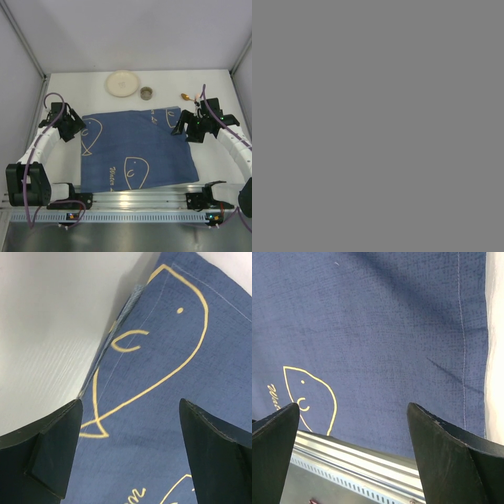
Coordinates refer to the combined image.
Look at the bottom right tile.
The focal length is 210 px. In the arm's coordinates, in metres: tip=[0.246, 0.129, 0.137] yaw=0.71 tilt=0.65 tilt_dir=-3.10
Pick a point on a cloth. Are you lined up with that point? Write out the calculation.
Cloth: at (364, 316)
Where the gripper would land if lowered straight down: (407, 352)
Error right in the image ≈ -0.057 m
Error up in the image ≈ 0.035 m
Image right, in the arm's axes = (cos(yaw), sin(yaw)) = (cos(0.71), sin(0.71)) = (0.758, 0.652)
Image up, in the arm's axes = (-sin(yaw), cos(yaw)) = (-0.652, 0.758)
Move = error right × image right + error up × image up = -0.057 × (0.758, 0.652) + 0.035 × (-0.652, 0.758) = (-0.066, -0.011) m
Target = tip + move = (0.246, 0.129) + (-0.066, -0.011) = (0.180, 0.118) m
Distance to move = √((-0.066)² + (-0.011)²) = 0.067 m
Lined up (within 0.02 m)? 0.067 ≥ 0.02, so no
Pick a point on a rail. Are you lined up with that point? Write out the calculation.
Rail: at (358, 452)
Where the gripper would land if lowered straight down: (407, 352)
Error right in the image ≈ -0.071 m
Error up in the image ≈ -0.217 m
Image right, in the arm's axes = (cos(yaw), sin(yaw)) = (cos(0.71), sin(0.71)) = (0.758, 0.652)
Image up, in the arm's axes = (-sin(yaw), cos(yaw)) = (-0.652, 0.758)
Move = error right × image right + error up × image up = -0.071 × (0.758, 0.652) + (-0.217) × (-0.652, 0.758) = (0.088, -0.211) m
Target = tip + move = (0.246, 0.129) + (0.088, -0.211) = (0.334, -0.082) m
Distance to move = √(0.088² + (-0.211)²) = 0.229 m
Lined up (within 0.02 m)? 0.229 ≥ 0.02, so no
